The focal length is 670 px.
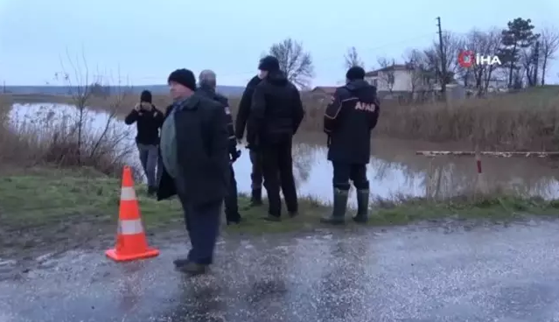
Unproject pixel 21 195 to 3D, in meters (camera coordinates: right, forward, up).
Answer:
(-3.75, 9.73, -0.50)

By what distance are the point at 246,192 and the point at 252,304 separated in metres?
7.18

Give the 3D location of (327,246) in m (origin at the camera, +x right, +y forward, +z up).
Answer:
(0.49, 6.84, -0.87)

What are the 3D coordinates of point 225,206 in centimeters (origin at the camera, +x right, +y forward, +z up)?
(-63, 773, -52)

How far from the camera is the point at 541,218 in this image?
8616 mm

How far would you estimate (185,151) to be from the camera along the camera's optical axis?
18.4 feet

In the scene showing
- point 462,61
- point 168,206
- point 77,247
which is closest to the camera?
point 77,247

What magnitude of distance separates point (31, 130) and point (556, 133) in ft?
73.4

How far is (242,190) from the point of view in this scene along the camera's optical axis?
1271 centimetres

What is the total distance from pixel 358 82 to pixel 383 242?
6.17 ft

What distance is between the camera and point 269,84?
7.60m

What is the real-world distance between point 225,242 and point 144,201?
2877mm

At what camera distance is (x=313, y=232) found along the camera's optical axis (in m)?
7.47

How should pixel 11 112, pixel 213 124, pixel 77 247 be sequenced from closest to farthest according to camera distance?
pixel 213 124, pixel 77 247, pixel 11 112

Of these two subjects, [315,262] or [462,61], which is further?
[462,61]

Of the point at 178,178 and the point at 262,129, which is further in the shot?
the point at 262,129

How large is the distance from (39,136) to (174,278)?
36.4ft

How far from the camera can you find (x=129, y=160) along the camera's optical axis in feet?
53.8

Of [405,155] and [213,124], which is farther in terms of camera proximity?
[405,155]

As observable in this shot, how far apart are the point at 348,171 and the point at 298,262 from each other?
194cm

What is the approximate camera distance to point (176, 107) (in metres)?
5.71

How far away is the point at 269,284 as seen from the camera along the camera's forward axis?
5528mm

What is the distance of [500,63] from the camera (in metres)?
72.2
